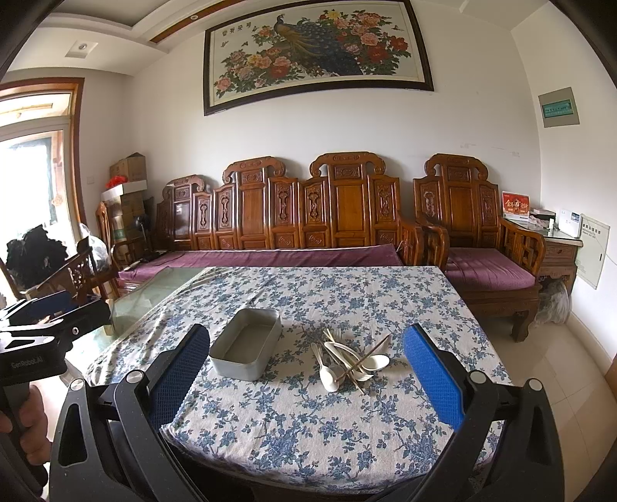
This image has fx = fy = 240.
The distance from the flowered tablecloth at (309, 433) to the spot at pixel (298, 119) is 1.78 m.
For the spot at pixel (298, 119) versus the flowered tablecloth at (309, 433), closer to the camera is the flowered tablecloth at (309, 433).
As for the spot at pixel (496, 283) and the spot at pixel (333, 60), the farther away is the spot at pixel (333, 60).
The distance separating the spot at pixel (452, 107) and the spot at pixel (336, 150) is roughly 0.98 m.
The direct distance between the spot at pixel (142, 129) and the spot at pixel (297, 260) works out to 2.18 m.
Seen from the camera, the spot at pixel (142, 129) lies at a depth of 1.75 m.
